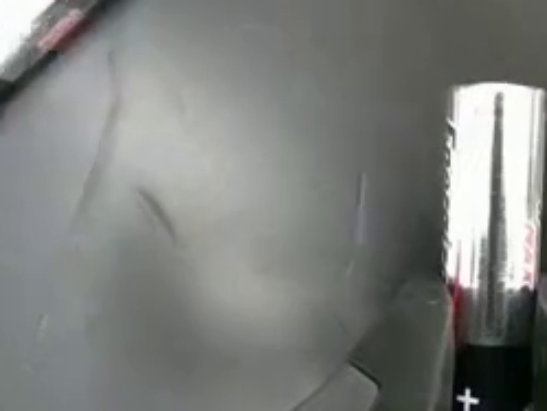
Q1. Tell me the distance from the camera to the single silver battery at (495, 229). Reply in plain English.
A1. That's 0.095 metres.

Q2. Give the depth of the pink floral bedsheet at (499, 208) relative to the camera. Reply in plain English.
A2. There isn't a pink floral bedsheet in this view.

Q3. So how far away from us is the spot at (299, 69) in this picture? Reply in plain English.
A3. The spot at (299, 69) sits about 0.114 metres away.

